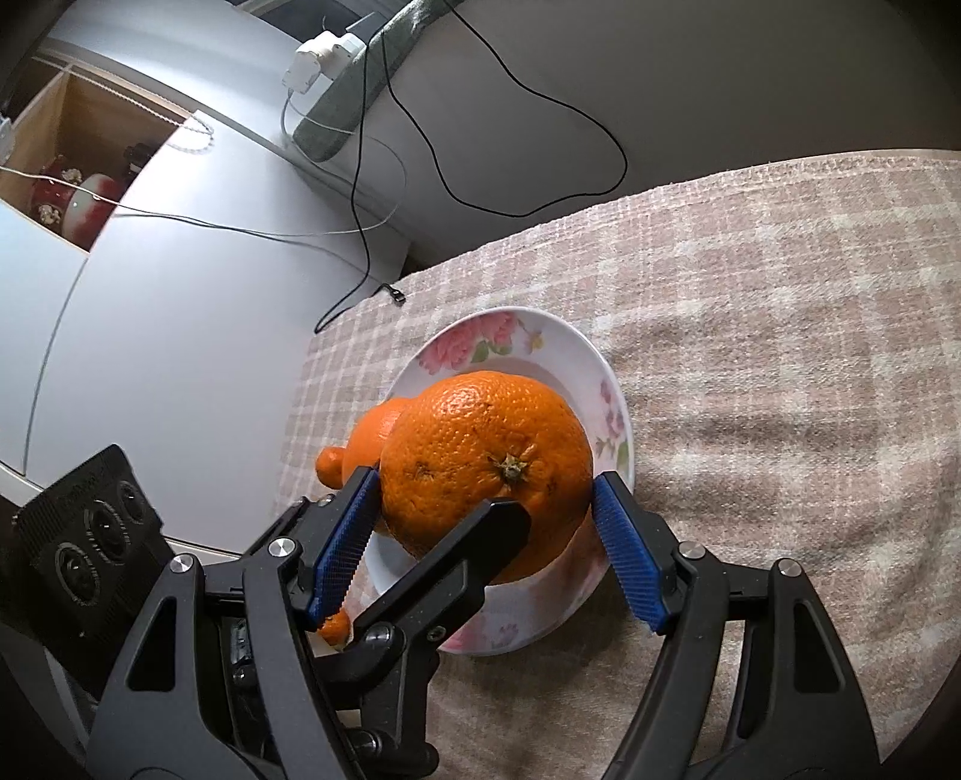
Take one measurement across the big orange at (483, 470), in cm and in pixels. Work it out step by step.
Physical span ≈ 6.7 cm
Opposite edges: (387, 440), (588, 504)
Span in pixels = √((588 - 387)² + (504 - 440)²) = 211 px
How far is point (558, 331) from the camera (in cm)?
16.6
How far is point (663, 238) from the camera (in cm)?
17.9
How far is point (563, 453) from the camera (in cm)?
10.6
